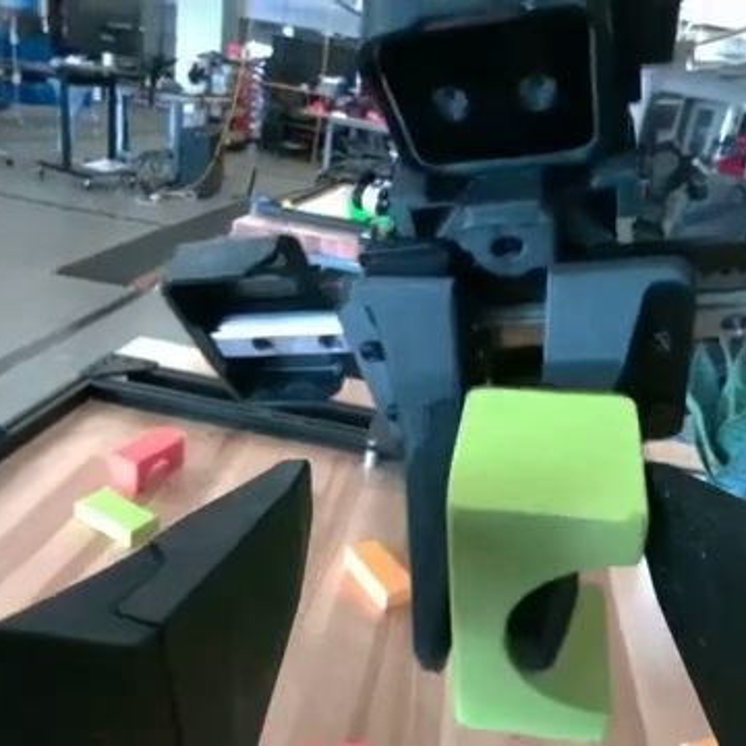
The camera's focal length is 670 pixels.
Question: With focus locked on the yellow-green block at 548,483, does the orange block at 382,577 sit behind the focus or in front of the focus?
Answer: behind the focus

Question: If the yellow-green block at 548,483 and the orange block at 382,577 were packed in a box in reverse order from how the photo shows them, which side would the orange block at 382,577 be on, left or right?
Answer: right

Question: If the photo were flipped horizontally, which side would the yellow-green block at 548,483 be on, right or left?
Answer: left

